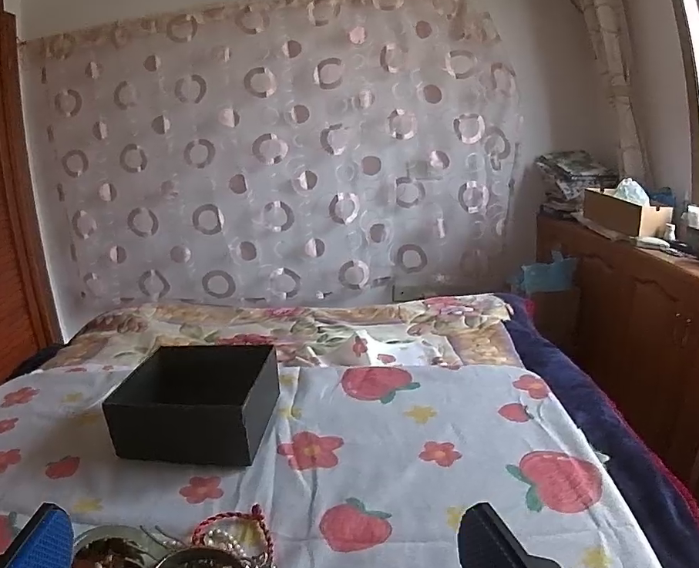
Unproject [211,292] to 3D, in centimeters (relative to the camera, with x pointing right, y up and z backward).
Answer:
(-67.6, -3.3, -228.0)

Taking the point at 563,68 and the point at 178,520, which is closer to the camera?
the point at 178,520

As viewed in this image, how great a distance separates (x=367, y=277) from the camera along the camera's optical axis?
2.32 m

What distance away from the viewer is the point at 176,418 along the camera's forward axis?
345 mm

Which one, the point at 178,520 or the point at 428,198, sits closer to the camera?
the point at 178,520

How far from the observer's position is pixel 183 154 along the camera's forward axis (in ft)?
6.90

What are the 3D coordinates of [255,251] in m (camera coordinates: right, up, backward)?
(-0.444, 0.160, -2.248)

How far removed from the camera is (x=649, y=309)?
1.41 meters

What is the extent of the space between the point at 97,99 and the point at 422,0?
5.330 ft

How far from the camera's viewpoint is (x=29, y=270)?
125.8 centimetres

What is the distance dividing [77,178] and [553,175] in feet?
7.59

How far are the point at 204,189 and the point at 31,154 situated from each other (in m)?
0.98

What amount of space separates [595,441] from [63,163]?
2448mm

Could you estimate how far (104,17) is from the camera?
1895mm

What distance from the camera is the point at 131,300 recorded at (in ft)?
7.39

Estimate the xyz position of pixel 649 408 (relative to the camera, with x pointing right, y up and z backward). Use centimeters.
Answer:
(105.9, -35.9, -136.9)

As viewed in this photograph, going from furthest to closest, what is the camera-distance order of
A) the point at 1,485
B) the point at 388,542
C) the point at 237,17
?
the point at 237,17 → the point at 1,485 → the point at 388,542

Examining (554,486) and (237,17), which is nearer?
(554,486)

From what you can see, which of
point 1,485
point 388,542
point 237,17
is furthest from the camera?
point 237,17

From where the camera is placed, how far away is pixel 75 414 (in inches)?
17.23

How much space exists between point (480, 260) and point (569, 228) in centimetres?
50.2

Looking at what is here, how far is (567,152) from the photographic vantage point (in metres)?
2.21

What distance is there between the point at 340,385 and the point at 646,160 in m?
2.06
